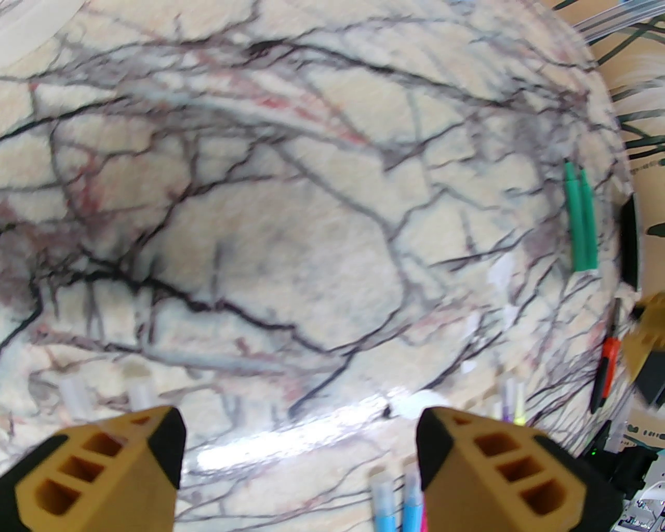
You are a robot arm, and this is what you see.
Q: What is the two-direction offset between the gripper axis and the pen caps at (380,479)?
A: The gripper should go 2.3 inches to the right and 5.3 inches down.
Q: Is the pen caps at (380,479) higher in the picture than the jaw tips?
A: No.
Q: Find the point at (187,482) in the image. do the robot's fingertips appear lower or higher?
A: The robot's fingertips are higher in the image.
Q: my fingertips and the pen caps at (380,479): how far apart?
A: 5.9 inches in a straight line.
